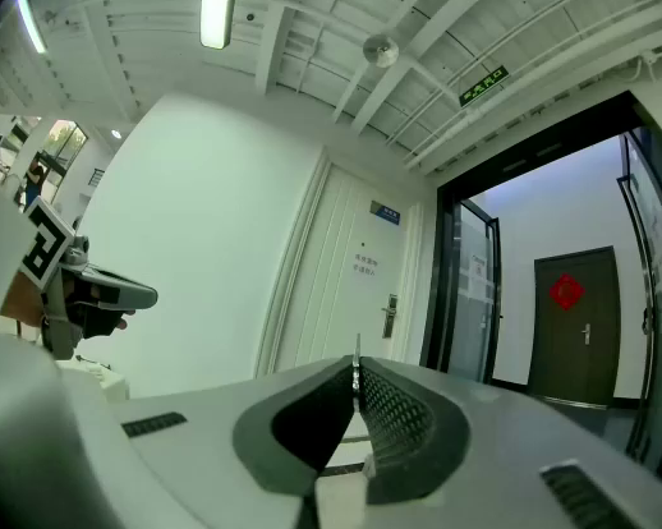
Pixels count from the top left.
How far does the camera sit from the spot at (357,362), in m? A rough figure will do. Answer: 0.1 m
In three-dimensional space, how far apart are the lock at (390,317) and the spot at (357,362), in m? A rough figure will do. Answer: 1.4 m
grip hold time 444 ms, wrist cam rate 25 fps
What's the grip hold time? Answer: The grip hold time is 444 ms.
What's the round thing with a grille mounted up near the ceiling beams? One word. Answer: Fan
How far is the spot at (375,343) away from the spot at (520,202), in m? A rough figure will do. Answer: 4.1 m
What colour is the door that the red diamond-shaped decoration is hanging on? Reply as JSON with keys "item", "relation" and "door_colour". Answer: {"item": "red diamond-shaped decoration", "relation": "on", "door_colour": "dark brown"}
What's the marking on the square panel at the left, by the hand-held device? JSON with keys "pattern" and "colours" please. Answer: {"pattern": "blocky fiducial-style marker", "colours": ["black", "white"]}
